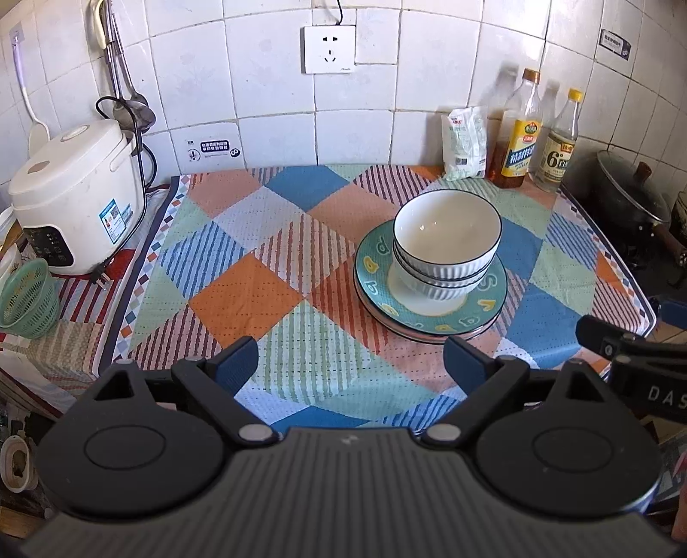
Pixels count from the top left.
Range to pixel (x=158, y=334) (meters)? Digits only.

0.364

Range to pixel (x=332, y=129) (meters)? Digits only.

0.568

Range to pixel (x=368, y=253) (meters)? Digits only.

0.409

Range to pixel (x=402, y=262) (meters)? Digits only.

0.331

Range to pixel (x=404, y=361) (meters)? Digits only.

0.347

